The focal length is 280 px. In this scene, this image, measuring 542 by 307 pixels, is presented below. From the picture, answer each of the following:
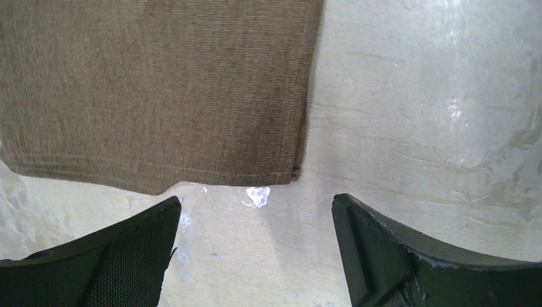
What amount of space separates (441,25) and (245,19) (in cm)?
11.1

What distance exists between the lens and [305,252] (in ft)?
0.656

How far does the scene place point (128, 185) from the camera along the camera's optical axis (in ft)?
0.727

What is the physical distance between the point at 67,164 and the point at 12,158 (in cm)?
4.5

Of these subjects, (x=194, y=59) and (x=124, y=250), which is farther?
(x=194, y=59)

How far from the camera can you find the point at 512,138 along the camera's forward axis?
15.1 cm

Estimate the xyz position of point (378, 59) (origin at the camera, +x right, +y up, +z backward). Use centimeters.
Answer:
(5.9, 5.6, -15.7)

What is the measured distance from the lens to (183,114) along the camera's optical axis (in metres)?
0.194

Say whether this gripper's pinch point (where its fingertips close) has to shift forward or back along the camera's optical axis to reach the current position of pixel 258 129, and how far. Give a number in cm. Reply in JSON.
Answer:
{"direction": "forward", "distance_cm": 3.4}

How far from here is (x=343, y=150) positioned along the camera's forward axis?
6.89 inches

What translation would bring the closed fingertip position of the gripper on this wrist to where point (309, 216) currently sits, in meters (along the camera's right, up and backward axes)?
(0.031, -0.017, -0.044)

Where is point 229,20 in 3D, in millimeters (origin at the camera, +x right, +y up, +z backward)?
(-28, 85, -171)

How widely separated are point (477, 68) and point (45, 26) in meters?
0.276

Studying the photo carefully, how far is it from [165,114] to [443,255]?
0.184 meters

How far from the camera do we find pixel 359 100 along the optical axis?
16.5 cm

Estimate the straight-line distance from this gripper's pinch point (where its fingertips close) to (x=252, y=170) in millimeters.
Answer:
46

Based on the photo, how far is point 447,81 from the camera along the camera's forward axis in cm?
15.2

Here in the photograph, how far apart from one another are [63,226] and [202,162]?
165mm

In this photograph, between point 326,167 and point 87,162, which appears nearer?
point 326,167

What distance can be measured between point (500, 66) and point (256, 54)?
5.32 inches

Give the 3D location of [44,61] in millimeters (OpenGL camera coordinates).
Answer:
(-166, 68, -196)

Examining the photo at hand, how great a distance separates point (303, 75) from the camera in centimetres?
16.9

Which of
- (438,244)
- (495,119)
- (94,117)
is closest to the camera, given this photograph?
(438,244)

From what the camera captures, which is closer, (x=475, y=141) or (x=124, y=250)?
(x=124, y=250)

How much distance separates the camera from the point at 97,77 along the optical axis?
193 mm

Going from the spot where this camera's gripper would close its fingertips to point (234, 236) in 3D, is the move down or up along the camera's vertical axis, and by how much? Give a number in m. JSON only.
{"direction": "down", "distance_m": 0.036}

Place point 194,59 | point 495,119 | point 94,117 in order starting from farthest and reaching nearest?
point 94,117 > point 194,59 > point 495,119
